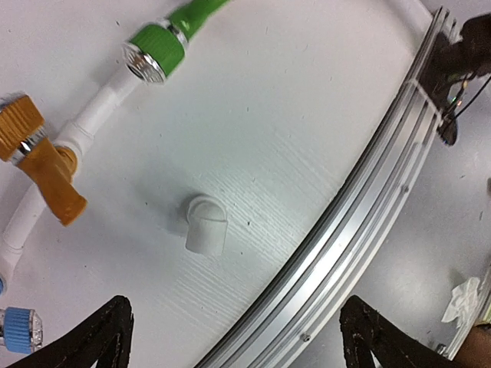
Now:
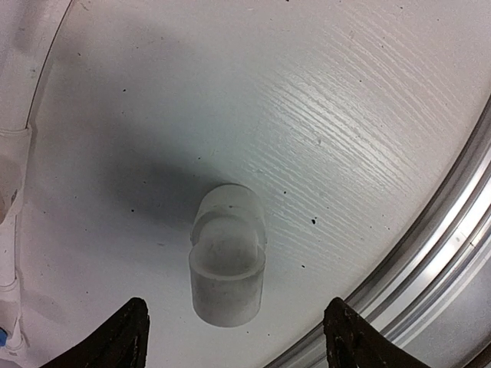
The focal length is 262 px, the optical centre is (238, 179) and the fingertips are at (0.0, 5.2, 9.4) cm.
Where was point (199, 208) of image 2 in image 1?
[190, 205]
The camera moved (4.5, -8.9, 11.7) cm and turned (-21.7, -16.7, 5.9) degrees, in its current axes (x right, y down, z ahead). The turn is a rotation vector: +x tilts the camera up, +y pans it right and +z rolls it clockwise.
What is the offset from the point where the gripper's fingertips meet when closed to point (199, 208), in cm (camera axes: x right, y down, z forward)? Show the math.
In image 1: (190, 205)
Lens distortion: small
Without the rotation = (190, 205) rotated by (21.7, 16.7, -5.9) degrees = (265, 104)
Shift in y = 104 - 208 = -104 px
Pixels from centre = 104 - 179 = -75 px
Depth = (focal length · move down - pixels from centre · move ahead) / shift = (262 · (-8.9) - (-75) · 11.7) / (-104) = (-2331.8 - (-877.5)) / (-104) = -1454.3 / (-104) = 14.0 cm
Right of the camera = (x - centre x) · depth / focal length = (199 - 238) · 14.0 / 262 = -2.1 cm
Down from the camera = (y - centre y) · depth / focal length = (208 - 179) · 14.0 / 262 = 1.5 cm
From the fingertips = (right, down, depth) - fingertips = (-2.1, 1.5, 14.0) - (0.0, 5.2, 9.4) = (-2.1, -3.7, 4.6) cm
Between the fingers? no
